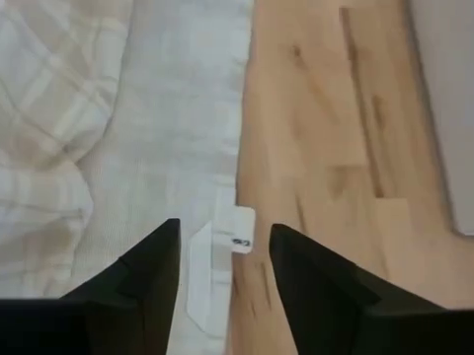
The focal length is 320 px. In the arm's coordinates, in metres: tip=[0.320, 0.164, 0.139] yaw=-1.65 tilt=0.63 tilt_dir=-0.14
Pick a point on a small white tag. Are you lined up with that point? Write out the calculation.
Small white tag: pixel (234, 235)
Where the gripper would land if lowered vertically: (203, 251)
Offset right in the picture ≈ 0.026 m
Offset up in the picture ≈ 0.013 m
Picture right, in the arm's axes = (cos(yaw), sin(yaw)) = (cos(-1.65), sin(-1.65)) = (-0.079, -0.997)
Picture up, in the arm's axes = (-sin(yaw), cos(yaw)) = (0.997, -0.079)
Move = offset right × picture right + offset up × picture up = 0.026 × (-0.079, -0.997) + 0.013 × (0.997, -0.079) = (0.011, -0.027) m
Goal = tip + move = (0.320, 0.164) + (0.011, -0.027) = (0.331, 0.137) m
Length of the move = √(0.011² + (-0.027)²) = 0.029 m
Lined up (within 0.02 m)? 0.029 ≥ 0.02, so no
